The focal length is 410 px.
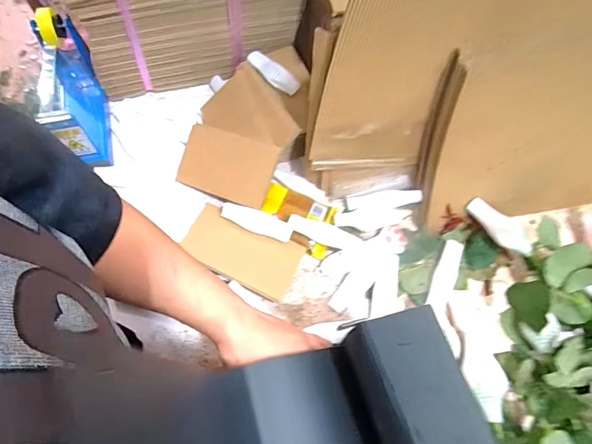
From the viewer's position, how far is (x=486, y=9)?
0.374 metres

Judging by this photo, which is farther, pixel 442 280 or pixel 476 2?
pixel 442 280

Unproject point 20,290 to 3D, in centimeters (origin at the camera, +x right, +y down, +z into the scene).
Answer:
(-11.7, 2.9, 16.2)

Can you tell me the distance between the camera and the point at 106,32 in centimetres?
49.6

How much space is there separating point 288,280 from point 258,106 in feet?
0.771

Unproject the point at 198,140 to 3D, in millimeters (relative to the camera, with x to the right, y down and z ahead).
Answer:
(-137, -114, 555)

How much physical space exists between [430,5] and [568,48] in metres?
0.163

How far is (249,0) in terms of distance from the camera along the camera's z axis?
0.518 metres

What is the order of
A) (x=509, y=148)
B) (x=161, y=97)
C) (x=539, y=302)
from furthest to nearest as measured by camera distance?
(x=161, y=97) → (x=509, y=148) → (x=539, y=302)

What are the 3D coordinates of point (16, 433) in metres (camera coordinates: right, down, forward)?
(-0.092, 0.070, 0.126)

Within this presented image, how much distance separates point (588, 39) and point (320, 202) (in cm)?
31.7

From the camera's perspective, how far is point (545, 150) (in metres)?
0.497

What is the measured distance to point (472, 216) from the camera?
526 mm

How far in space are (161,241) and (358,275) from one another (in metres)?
0.259

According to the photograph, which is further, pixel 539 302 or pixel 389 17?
pixel 539 302

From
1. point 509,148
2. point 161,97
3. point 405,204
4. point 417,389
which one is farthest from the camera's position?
point 161,97

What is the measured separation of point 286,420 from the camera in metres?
0.327

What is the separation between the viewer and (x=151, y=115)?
59.9 centimetres

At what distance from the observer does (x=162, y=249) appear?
1.083 ft

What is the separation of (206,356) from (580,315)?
41.1cm

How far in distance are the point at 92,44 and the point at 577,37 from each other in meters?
0.546

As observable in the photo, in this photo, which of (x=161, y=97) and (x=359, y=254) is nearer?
(x=359, y=254)

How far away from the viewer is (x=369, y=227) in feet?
1.753
